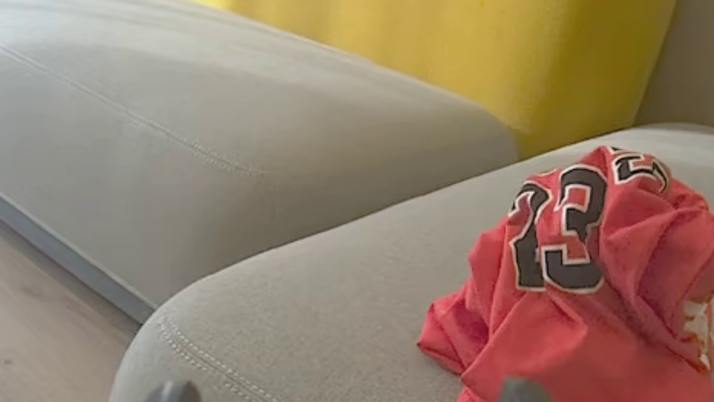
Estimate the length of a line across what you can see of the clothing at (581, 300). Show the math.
True size ~ 14.6 cm
Edge pixels: (470, 266), (711, 340)
Size in the image = sqrt((711 - 470)**2 + (340 - 266)**2) = 252 px
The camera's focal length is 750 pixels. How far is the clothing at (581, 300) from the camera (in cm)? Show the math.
Distance = focal length * true size / size in the image = 750 * 14.6 / 252 = 43.5 cm
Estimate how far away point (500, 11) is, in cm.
115.5
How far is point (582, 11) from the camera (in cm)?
109.8
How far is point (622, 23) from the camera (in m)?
1.135
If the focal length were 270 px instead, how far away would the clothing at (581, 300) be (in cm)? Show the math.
Distance = focal length * true size / size in the image = 270 * 14.6 / 252 = 15.6 cm
